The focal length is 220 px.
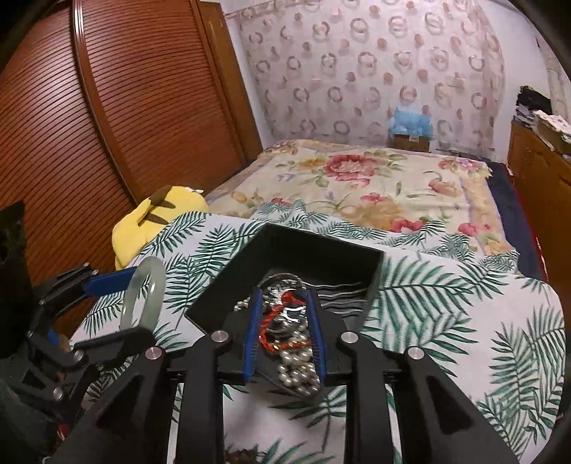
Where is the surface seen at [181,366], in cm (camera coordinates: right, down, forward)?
(-3.7, 4.5, 6.3)

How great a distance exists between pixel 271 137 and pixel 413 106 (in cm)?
147.2

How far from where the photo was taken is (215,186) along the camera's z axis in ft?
3.803

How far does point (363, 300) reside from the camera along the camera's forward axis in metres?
0.197

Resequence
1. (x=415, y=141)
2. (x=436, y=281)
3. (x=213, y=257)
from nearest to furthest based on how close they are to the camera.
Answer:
(x=436, y=281) → (x=213, y=257) → (x=415, y=141)

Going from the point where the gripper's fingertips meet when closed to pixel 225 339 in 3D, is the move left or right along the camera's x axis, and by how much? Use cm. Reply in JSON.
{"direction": "left", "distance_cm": 2.3}

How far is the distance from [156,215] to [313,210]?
0.549 m

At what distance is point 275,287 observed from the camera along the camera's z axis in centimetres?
21.6

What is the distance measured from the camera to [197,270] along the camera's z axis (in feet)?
0.961

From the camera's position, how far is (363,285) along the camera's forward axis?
194 mm

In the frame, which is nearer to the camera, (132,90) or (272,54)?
(132,90)

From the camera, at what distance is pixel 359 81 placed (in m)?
1.388

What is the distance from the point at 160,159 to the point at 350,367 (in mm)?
1037

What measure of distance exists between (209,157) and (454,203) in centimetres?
117.6

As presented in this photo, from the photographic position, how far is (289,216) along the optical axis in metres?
0.729

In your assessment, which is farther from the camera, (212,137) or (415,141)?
(415,141)

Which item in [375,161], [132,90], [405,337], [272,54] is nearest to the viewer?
[405,337]

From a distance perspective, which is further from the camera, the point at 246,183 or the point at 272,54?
the point at 272,54

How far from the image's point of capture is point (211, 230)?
0.357 meters

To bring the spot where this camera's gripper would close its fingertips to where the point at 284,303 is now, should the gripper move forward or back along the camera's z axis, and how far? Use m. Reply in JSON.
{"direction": "forward", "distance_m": 0.074}

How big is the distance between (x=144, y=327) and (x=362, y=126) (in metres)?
2.044

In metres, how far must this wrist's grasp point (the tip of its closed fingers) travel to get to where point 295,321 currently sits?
0.071

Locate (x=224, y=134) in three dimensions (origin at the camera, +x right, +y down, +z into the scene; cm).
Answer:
(-34.2, -61.0, 112.7)

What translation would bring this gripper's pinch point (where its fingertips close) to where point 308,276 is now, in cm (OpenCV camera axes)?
(2.5, 0.2, 10.5)

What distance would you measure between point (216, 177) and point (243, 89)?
125.8 cm

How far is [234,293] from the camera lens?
21.6 cm

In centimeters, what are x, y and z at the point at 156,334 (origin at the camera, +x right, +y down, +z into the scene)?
(-16.1, 11.8, 22.4)
